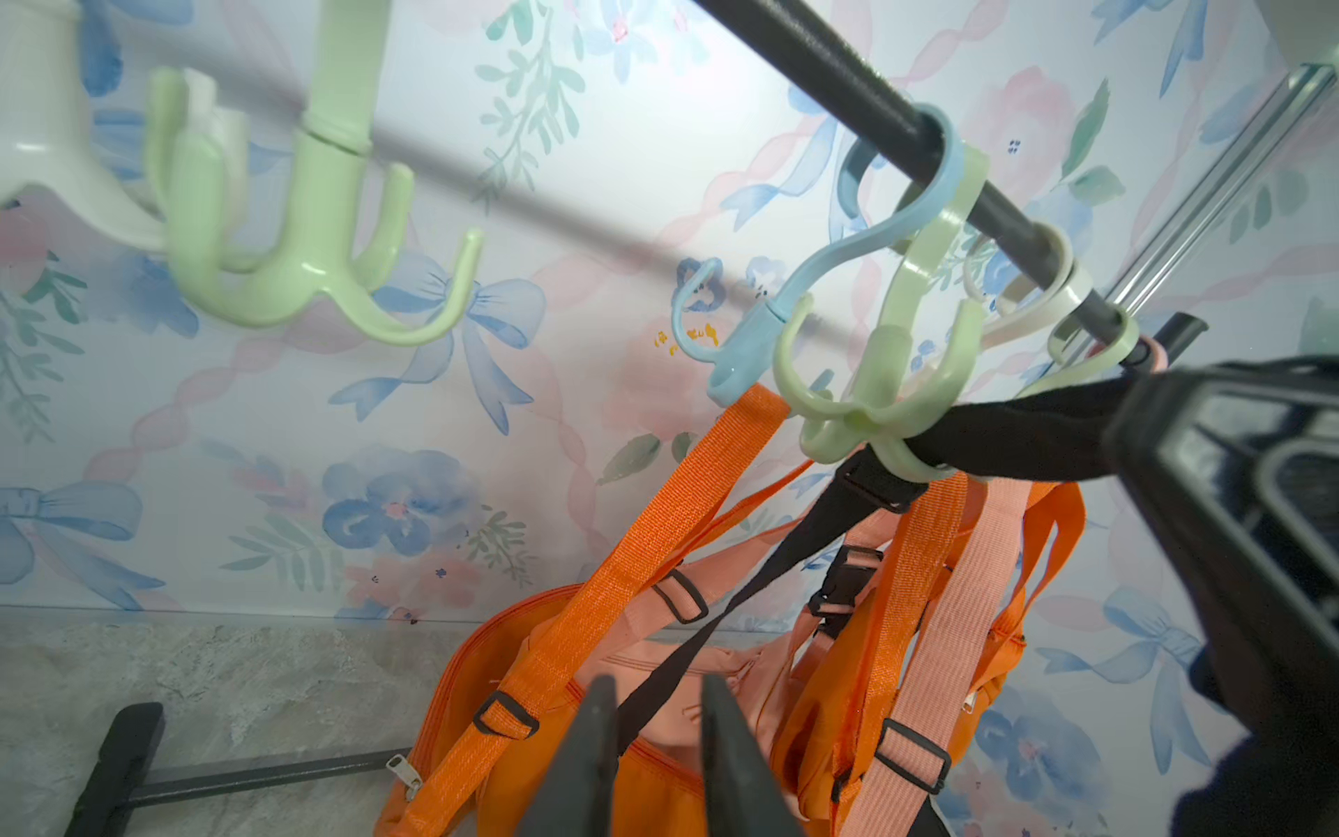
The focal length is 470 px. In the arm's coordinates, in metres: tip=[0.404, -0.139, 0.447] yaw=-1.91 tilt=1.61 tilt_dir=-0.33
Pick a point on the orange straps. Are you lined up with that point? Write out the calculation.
Orange straps: pixel (653, 522)
Going straight down, the gripper lands: below the image
Error right in the image ≈ 0.019 m
Error up in the image ≈ 0.126 m
Image right, in the arm's axes = (cos(yaw), sin(yaw)) = (cos(-1.91), sin(-1.91)) = (-0.333, -0.943)
Image up, in the arm's axes = (-sin(yaw), cos(yaw)) = (0.943, -0.333)
Move = error right × image right + error up × image up = 0.019 × (-0.333, -0.943) + 0.126 × (0.943, -0.333) = (0.112, -0.060) m
Goal = tip + move = (0.404, -0.139) + (0.112, -0.060) = (0.516, -0.199) m
Length of the move = √(0.112² + (-0.060)²) = 0.127 m
Lined up (within 0.02 m)? 0.127 ≥ 0.02, so no
